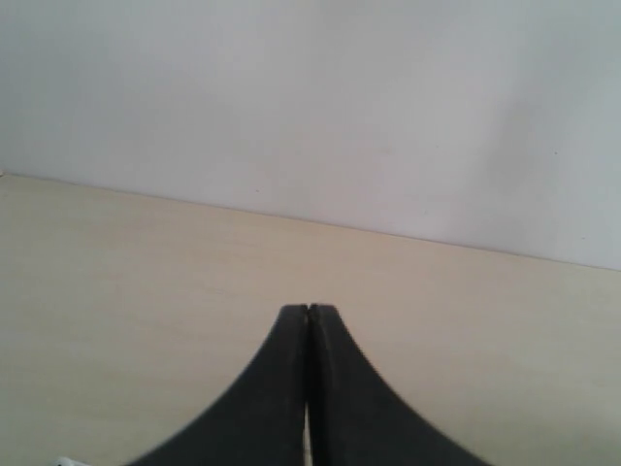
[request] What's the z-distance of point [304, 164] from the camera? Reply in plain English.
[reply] Looking through the camera, point [304, 164] is about 26.3 inches away.
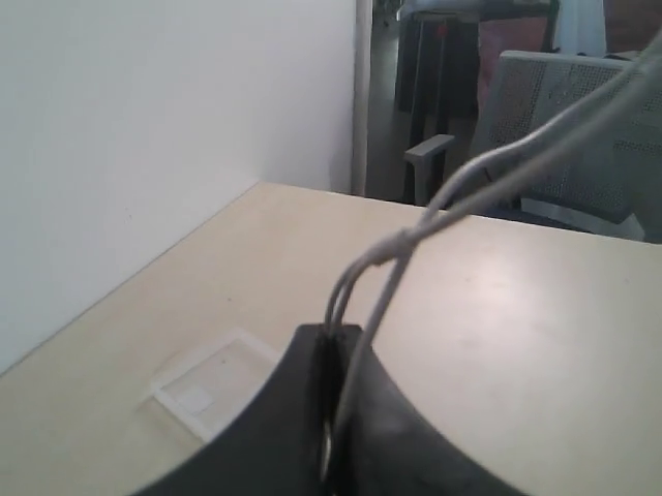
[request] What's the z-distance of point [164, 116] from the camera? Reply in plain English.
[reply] Looking through the camera, point [164, 116] is about 25.4 inches away.
